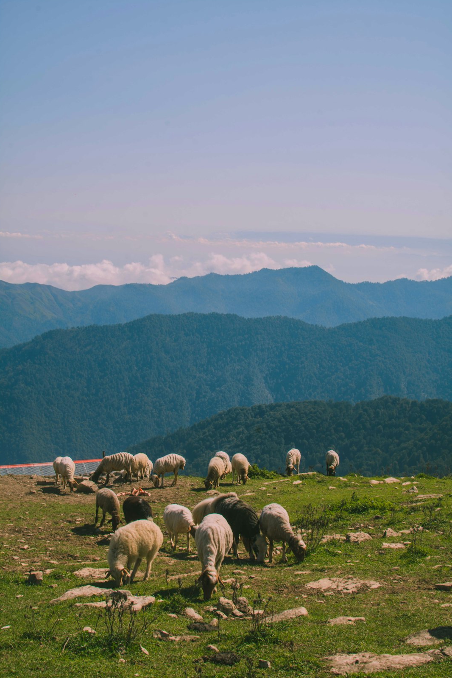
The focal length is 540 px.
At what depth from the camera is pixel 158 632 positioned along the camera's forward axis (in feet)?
27.0

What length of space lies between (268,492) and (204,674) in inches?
638

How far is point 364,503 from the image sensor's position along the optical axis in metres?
18.6

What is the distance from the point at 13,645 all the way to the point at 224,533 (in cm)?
502

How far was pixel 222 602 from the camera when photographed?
9.48 meters

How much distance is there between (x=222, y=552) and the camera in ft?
37.5

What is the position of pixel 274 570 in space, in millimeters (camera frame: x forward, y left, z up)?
(12456, -1141, -5424)

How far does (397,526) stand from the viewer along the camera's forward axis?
52.5 ft

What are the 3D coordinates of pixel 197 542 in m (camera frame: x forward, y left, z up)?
(11.48, 0.61, -4.38)

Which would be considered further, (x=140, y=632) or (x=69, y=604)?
(x=69, y=604)

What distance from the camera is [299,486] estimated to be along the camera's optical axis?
24644mm

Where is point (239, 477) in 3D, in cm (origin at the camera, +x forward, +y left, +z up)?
(2566, -66, -669)

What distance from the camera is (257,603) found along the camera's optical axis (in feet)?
31.4

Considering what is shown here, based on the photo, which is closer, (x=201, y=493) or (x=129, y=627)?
(x=129, y=627)

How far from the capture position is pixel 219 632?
8.30 m

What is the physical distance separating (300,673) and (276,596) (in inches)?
139

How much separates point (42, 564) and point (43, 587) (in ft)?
6.59

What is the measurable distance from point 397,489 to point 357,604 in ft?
50.0

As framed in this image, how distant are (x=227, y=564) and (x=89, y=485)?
38.7 ft

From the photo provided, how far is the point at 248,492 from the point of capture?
22710mm

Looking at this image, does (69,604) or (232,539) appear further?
(232,539)

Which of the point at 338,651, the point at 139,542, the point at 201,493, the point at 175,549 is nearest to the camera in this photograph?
the point at 338,651

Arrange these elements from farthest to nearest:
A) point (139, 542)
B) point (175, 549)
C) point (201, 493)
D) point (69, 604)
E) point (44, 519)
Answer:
point (201, 493) → point (44, 519) → point (175, 549) → point (139, 542) → point (69, 604)
